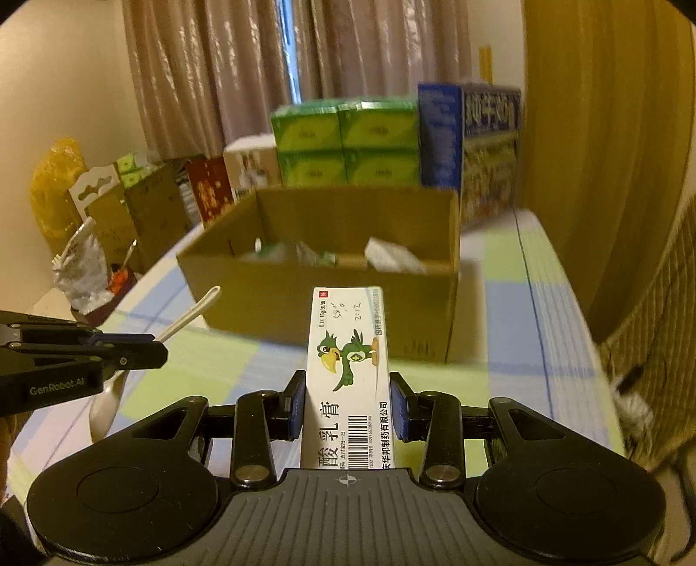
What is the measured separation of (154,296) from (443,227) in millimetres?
508

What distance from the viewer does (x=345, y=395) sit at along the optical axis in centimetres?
12.4

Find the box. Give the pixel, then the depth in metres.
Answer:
(330, 301), 0.156 metres

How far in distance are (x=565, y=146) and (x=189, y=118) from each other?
5.743 ft

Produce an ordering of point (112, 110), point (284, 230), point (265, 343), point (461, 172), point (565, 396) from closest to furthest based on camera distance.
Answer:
point (565, 396) → point (265, 343) → point (461, 172) → point (284, 230) → point (112, 110)

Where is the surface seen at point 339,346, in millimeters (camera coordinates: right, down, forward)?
(-3, 19, 138)

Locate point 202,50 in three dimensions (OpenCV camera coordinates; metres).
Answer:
(-0.718, -1.246, 1.140)

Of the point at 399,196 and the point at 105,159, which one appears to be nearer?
the point at 399,196

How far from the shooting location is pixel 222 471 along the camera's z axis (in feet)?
0.90

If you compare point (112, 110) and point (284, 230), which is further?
point (112, 110)

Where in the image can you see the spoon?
[191, 313]

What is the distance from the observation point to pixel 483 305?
0.42m

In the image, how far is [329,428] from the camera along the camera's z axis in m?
0.12

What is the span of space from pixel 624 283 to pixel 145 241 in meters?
1.65

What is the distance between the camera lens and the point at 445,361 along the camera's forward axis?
1.149 feet

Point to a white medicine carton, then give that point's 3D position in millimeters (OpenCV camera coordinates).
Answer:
(348, 374), at (0, 30, 130)

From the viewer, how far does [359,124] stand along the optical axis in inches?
19.15

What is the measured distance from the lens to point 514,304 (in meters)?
0.42

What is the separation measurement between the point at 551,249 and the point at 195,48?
5.671 feet

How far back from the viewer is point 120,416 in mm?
325
